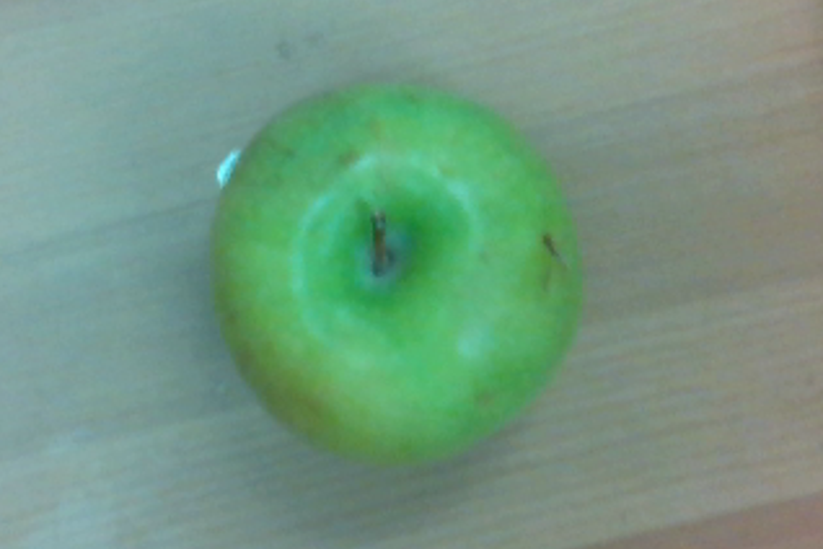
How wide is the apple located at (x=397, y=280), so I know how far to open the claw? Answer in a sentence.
The apple located at (x=397, y=280) is approximately 6.4 centimeters in width.
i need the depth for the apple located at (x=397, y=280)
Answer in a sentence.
In this image, the depth of the apple located at (x=397, y=280) is roughly 27.0 centimeters.
